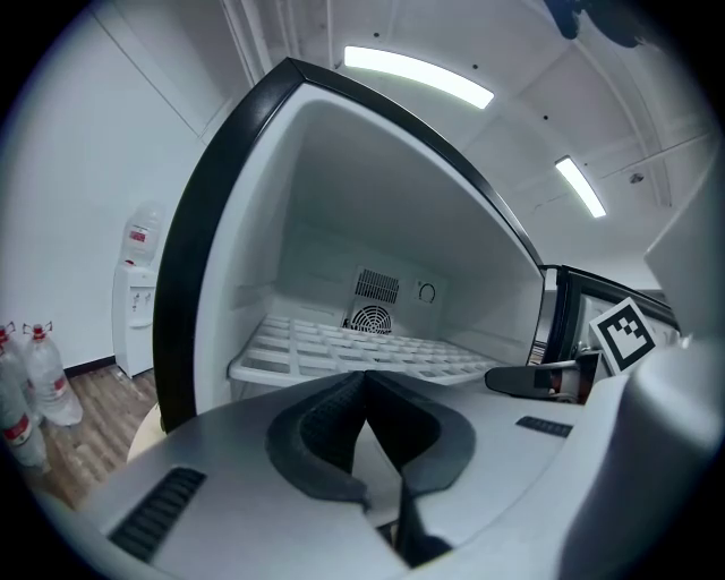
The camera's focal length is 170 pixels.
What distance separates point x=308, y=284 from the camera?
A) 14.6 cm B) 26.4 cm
B) 26.4 cm
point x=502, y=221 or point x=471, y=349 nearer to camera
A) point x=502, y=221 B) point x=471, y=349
A) point x=502, y=221
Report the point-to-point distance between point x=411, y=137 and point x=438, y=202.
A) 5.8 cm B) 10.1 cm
A) 5.8 cm
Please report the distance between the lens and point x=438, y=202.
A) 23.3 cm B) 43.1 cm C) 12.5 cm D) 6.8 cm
C) 12.5 cm
